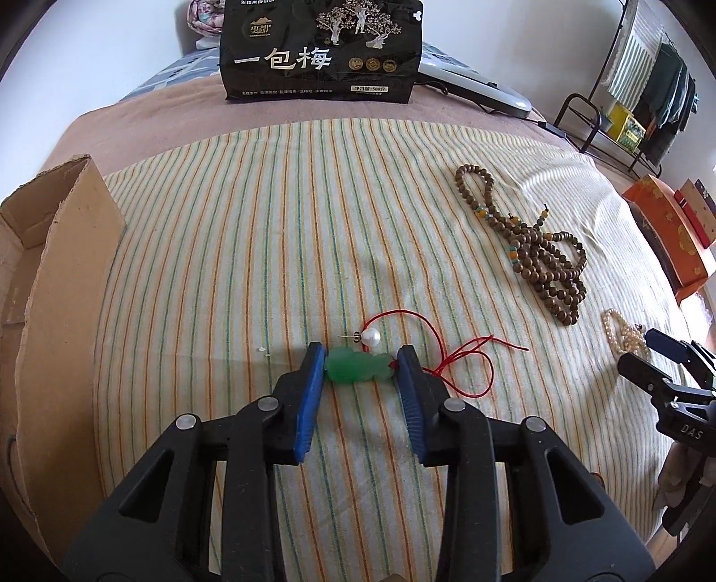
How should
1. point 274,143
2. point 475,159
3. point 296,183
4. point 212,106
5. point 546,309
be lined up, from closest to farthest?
point 546,309 → point 296,183 → point 274,143 → point 475,159 → point 212,106

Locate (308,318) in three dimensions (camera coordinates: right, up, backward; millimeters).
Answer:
(-24, -17, -128)

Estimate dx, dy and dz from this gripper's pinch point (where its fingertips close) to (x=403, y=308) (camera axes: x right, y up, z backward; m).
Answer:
(0.022, 0.022, -0.006)

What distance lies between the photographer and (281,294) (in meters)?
0.133

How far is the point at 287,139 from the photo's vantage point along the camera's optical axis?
0.209m

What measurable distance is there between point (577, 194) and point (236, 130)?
380mm

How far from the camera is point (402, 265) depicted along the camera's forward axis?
0.493 feet

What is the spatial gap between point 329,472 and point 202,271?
11.8 cm

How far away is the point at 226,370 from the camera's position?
0.359ft

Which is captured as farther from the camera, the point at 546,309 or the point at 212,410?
the point at 546,309

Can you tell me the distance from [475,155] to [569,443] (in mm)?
251

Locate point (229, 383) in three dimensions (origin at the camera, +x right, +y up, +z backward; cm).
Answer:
(-5.7, -4.4, -10.7)

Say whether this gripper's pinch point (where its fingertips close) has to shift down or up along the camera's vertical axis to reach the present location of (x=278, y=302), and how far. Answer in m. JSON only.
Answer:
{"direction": "up", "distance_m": 0.025}

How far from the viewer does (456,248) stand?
162 mm

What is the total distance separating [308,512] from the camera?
82mm

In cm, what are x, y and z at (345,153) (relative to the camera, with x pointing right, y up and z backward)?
(-1.1, 10.2, -20.2)

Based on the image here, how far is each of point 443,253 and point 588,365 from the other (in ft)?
0.429

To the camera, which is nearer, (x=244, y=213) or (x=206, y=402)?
(x=206, y=402)

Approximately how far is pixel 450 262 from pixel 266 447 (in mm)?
135

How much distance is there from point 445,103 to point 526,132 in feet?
0.445

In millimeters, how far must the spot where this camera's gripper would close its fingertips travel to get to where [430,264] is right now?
65

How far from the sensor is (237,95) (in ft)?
0.829

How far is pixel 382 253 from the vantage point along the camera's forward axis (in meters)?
0.153

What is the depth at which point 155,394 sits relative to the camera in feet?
0.316

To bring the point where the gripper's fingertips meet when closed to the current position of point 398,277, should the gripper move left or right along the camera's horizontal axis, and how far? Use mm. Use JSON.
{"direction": "right", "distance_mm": 21}

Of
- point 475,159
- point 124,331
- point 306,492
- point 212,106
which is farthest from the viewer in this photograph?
point 212,106

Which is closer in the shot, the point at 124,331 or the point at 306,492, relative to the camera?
the point at 306,492
